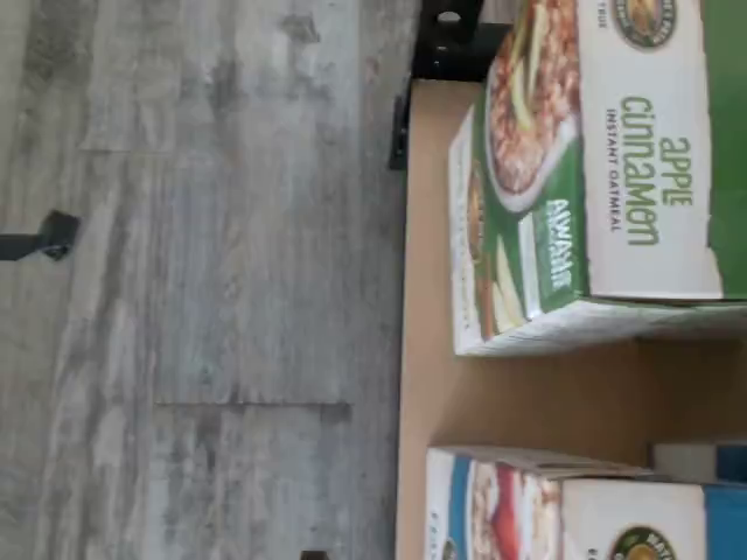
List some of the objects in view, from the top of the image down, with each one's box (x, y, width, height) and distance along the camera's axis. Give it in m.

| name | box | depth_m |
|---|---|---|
| green oatmeal box | [448, 0, 299, 355] | 0.218 |
| blue and white box | [424, 447, 323, 113] | 0.271 |

